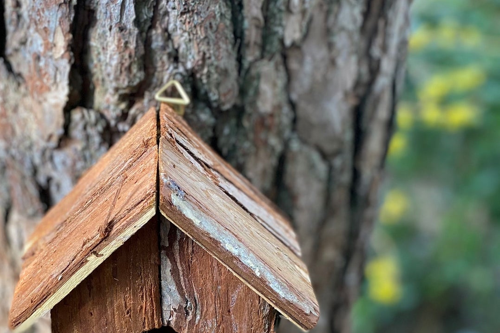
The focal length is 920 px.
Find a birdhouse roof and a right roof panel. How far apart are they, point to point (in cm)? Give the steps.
Birdhouse roof: pixel (176, 201), depth ≈ 41.9 cm
Right roof panel: pixel (232, 219), depth ≈ 44.8 cm
Offset across the image ≈ 2.8 cm
Depth offset = 44.8 − 41.9 = 2.9 cm
Distance = √(offset across the image² + depth offset²) = √(2.8² + 2.9²) = 4.0 cm
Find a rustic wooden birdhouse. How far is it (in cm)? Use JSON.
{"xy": [163, 311], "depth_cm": 47.9}
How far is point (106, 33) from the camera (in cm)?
50.3
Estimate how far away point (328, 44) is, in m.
0.546
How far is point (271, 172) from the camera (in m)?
0.571
